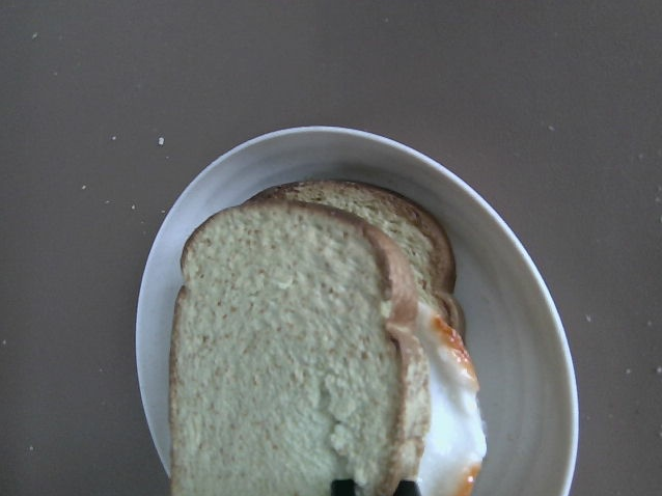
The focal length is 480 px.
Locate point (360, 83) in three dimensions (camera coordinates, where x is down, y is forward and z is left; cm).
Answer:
(-7.0, 20.5, -1.3)

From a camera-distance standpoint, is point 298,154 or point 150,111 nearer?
point 298,154

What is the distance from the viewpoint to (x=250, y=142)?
20.3 cm

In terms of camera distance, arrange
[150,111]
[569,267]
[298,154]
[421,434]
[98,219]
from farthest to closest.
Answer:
[98,219]
[150,111]
[298,154]
[569,267]
[421,434]

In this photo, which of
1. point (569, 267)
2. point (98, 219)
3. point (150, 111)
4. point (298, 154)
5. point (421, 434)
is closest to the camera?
point (421, 434)

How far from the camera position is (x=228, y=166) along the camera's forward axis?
0.702 ft

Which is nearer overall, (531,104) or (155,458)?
(531,104)

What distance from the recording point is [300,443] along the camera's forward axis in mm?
155

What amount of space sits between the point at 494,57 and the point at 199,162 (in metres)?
0.152

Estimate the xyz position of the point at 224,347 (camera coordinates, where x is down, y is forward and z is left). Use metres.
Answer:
(0.037, 0.177, 0.039)

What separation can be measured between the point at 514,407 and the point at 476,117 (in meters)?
0.109

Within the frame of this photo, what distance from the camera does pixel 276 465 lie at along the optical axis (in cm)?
16.0

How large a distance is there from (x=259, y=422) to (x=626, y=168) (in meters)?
0.150

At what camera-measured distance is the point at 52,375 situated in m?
0.331

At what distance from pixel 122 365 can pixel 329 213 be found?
206 mm

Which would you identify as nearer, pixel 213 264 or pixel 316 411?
pixel 316 411

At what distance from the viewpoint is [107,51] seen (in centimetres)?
28.4

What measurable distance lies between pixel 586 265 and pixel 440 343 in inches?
2.30

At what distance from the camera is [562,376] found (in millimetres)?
155

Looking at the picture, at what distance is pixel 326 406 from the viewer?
15.0 cm

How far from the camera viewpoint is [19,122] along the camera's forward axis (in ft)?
1.095

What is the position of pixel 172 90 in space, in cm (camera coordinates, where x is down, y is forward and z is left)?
(-8.5, 25.9, 8.6)

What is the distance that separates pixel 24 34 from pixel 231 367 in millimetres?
297
